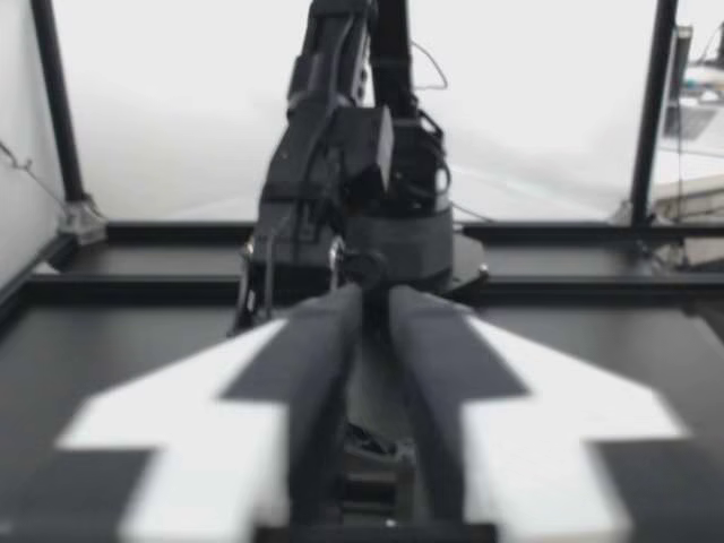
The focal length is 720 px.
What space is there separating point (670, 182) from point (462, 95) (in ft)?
1.124

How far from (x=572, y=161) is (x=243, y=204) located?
1.499 ft

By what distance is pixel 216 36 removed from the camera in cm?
92.3

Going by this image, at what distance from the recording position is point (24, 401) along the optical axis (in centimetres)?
60.8

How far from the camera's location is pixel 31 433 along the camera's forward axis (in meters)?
0.567

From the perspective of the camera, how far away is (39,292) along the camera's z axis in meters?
0.789

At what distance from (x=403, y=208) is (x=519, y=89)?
318 mm

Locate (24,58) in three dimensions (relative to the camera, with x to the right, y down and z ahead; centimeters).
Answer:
(-41.4, -24.2, 82.8)

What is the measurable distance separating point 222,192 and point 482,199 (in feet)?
1.199

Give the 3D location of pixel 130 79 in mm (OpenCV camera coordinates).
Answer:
(-323, -240, 918)

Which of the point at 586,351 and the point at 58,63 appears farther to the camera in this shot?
the point at 58,63

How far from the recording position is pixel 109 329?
0.718 m

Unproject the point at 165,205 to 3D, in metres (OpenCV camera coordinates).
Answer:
(-0.302, -0.086, 0.996)

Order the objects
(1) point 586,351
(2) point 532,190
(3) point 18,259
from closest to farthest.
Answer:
(1) point 586,351 < (3) point 18,259 < (2) point 532,190

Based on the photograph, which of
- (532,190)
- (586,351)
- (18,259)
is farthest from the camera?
(532,190)

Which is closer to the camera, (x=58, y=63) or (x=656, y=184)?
(x=58, y=63)

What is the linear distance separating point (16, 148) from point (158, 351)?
323 millimetres

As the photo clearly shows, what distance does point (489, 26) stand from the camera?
3.000 ft

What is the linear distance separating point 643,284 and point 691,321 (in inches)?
2.80

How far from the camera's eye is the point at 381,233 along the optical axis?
2.414ft

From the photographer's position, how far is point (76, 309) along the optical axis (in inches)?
29.86

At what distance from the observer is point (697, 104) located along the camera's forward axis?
4.879 feet
